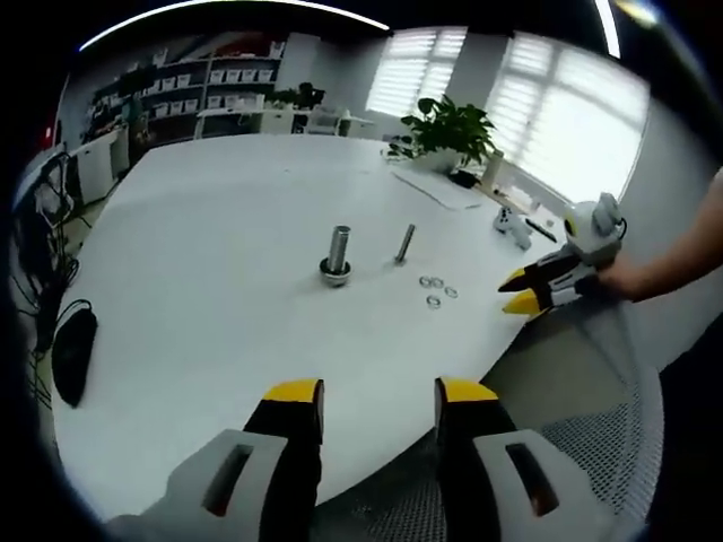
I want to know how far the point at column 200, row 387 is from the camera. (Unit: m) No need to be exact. 0.14 metres
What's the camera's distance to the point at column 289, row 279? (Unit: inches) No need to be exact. 10 inches
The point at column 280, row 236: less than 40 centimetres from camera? Yep
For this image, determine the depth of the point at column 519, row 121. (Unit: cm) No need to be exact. 186 centimetres
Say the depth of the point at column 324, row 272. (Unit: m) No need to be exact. 0.26 metres
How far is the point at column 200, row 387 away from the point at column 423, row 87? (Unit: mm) 3834 millimetres
